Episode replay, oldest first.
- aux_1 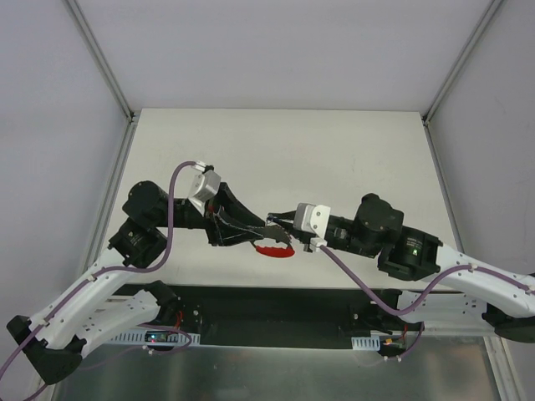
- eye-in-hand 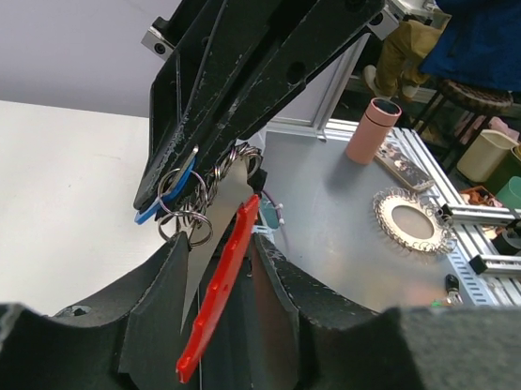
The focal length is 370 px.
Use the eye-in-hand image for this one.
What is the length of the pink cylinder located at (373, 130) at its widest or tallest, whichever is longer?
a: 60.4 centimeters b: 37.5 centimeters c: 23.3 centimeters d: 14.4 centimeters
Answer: d: 14.4 centimeters
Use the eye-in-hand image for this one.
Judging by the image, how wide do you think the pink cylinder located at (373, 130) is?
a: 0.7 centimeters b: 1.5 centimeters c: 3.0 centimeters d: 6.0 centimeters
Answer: d: 6.0 centimeters
